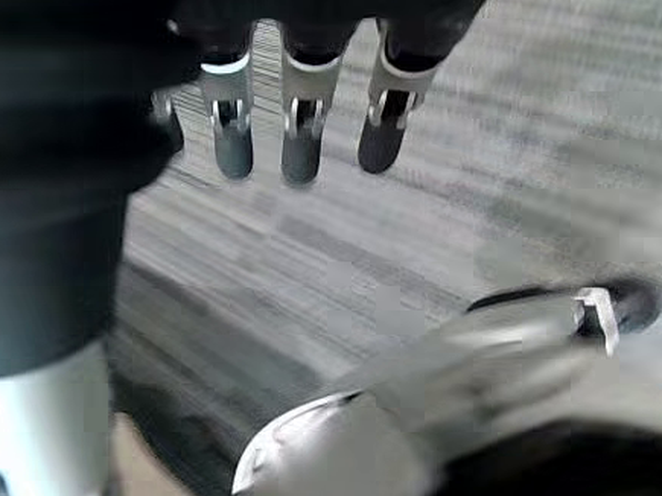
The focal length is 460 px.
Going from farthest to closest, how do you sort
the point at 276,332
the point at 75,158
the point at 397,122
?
1. the point at 276,332
2. the point at 397,122
3. the point at 75,158

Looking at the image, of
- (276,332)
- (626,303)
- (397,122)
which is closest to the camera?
(397,122)

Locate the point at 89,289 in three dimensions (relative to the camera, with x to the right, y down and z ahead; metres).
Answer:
(-0.033, 0.006, 0.058)

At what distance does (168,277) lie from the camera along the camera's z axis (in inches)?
32.96

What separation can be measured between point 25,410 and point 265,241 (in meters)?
0.684

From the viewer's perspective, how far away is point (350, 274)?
26.55 inches

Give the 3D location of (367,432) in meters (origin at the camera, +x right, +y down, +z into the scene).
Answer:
(0.013, 0.066, 0.162)

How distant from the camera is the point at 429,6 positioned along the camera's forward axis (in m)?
0.080

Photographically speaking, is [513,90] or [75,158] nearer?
[75,158]

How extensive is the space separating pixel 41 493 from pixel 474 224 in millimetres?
577

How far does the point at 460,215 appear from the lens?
0.601 meters

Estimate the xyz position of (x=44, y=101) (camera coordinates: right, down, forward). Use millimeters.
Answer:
(-29, -15, 45)

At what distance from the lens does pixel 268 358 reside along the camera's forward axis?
754mm

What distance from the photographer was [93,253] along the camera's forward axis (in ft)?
0.187

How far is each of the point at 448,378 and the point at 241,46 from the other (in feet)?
0.479

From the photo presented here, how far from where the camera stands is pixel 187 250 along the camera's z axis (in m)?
0.812

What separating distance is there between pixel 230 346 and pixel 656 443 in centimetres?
70.7

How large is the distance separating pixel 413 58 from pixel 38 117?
4.16 inches

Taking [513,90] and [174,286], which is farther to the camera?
[174,286]

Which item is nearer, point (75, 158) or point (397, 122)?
point (75, 158)

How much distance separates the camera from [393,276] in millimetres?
646

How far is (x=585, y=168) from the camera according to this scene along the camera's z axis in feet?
1.795

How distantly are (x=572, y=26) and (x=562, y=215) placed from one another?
0.197 metres
